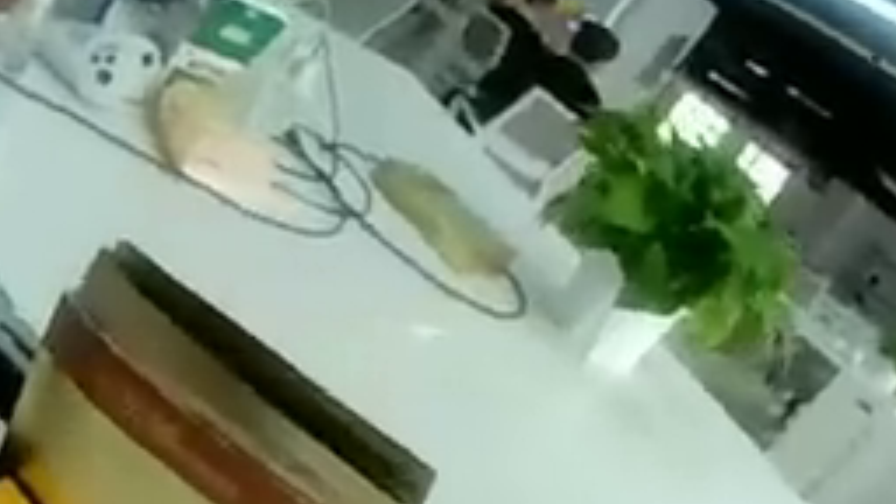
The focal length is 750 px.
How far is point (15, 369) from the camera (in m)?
0.247
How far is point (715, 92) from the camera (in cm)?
579.2
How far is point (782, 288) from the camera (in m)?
0.854
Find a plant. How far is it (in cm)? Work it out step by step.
Position in the image: (663, 201)
Edges: (583, 179), (790, 283)
Apparent size = √((790 - 583)² + (283 - 179)²) = 232 px
Real size ≈ 27.9 cm
Distance from the camera = focal length × real size / apparent size = 750 × 27.9 / 232 = 90.2 cm
